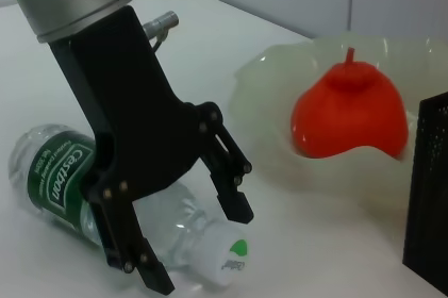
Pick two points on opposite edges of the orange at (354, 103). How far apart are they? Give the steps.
True size: about 7.8 cm
Edges: (296, 102), (402, 104)
Size in pixels = sqrt((402 - 296)^2 + (104 - 102)^2) = 106 px
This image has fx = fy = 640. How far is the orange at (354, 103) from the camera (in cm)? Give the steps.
Depth = focal length * true size / size in pixels = 640 * 7.8 / 106 = 47.1 cm
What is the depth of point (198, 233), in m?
0.369
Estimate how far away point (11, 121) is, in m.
0.595
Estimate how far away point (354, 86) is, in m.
0.480
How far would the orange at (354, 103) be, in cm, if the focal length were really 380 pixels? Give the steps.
Depth = focal length * true size / size in pixels = 380 * 7.8 / 106 = 28.0 cm
